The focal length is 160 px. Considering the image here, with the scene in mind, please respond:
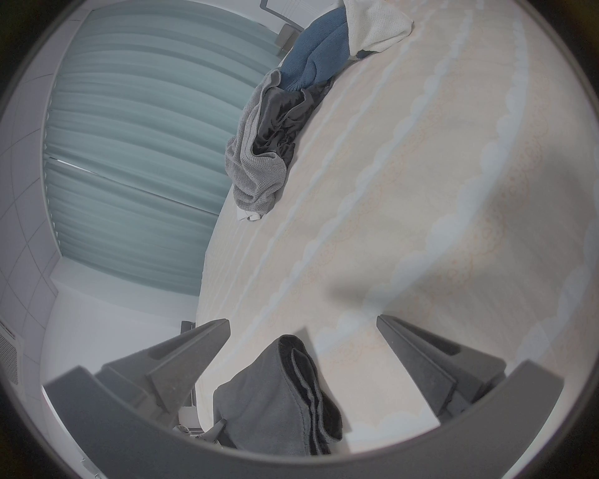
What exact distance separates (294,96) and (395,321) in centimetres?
33.7

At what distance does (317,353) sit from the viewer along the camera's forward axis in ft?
0.389

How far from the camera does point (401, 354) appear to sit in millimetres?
60

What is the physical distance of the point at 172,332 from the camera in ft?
6.470

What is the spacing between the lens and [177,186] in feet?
4.059

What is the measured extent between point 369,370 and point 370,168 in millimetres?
152

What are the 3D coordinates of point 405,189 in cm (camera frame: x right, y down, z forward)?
(7.3, -3.5, 9.5)

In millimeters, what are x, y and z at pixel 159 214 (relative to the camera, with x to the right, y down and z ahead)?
(-1426, -265, 1323)

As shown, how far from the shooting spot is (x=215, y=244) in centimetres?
90.2

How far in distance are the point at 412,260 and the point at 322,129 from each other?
8.81 inches

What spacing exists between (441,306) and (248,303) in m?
0.266

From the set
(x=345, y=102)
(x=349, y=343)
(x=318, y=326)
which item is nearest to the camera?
(x=349, y=343)

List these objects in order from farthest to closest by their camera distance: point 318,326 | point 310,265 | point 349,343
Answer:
point 310,265 > point 318,326 > point 349,343

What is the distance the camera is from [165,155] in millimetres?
1027

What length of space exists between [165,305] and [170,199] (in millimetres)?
1678

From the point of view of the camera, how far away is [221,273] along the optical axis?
511 millimetres

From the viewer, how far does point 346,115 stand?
171 millimetres

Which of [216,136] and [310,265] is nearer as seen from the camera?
[310,265]

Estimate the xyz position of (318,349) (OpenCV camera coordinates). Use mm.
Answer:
(16, 91, 119)

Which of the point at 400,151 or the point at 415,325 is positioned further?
the point at 400,151

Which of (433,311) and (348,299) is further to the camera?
(348,299)

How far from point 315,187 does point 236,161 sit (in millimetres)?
171

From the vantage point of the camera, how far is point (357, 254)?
11.6 cm
